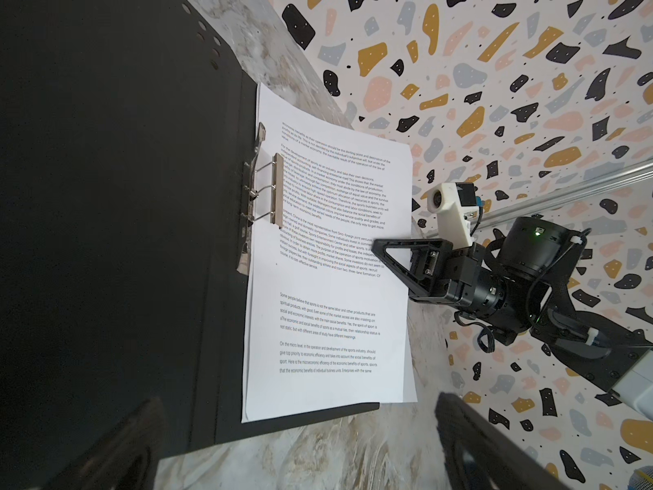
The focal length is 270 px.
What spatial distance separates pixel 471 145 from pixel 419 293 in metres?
0.451

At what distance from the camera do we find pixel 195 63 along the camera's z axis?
213 millimetres

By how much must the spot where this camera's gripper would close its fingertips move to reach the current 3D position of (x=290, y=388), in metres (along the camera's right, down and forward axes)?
(-0.020, 0.053, 0.121)

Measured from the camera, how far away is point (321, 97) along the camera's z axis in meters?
0.443

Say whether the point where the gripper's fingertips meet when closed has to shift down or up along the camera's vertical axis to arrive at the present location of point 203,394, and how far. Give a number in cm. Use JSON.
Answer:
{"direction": "down", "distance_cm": 2.6}

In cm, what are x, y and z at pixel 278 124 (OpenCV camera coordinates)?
(-5.5, -12.5, 30.6)

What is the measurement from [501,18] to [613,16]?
6.40 inches

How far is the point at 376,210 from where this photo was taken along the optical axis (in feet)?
1.165

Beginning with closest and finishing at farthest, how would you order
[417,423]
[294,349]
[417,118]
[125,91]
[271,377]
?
[125,91]
[271,377]
[294,349]
[417,423]
[417,118]

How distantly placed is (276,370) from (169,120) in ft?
0.603

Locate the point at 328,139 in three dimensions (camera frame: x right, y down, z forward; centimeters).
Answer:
(0.1, -12.4, 35.5)

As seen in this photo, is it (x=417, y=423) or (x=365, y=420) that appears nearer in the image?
(x=365, y=420)

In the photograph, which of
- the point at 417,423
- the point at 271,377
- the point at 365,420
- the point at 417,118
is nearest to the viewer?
the point at 271,377

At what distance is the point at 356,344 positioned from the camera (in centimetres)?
30.3

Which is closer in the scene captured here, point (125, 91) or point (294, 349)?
point (125, 91)

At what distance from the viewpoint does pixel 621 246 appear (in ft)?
2.253

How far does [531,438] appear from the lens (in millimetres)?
623

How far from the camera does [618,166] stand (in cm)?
70.9

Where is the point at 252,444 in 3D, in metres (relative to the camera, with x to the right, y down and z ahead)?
(-0.050, 0.125, 0.173)

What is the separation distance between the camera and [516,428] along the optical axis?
64.0 centimetres

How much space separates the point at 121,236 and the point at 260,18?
33.2 cm

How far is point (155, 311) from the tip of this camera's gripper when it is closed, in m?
0.097

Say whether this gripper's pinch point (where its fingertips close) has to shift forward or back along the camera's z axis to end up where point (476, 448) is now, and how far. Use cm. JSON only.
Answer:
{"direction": "back", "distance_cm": 1.8}

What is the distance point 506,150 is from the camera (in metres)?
0.659

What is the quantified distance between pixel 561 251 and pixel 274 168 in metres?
0.329

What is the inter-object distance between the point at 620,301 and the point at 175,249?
88.4 centimetres

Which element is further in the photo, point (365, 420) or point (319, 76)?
point (319, 76)
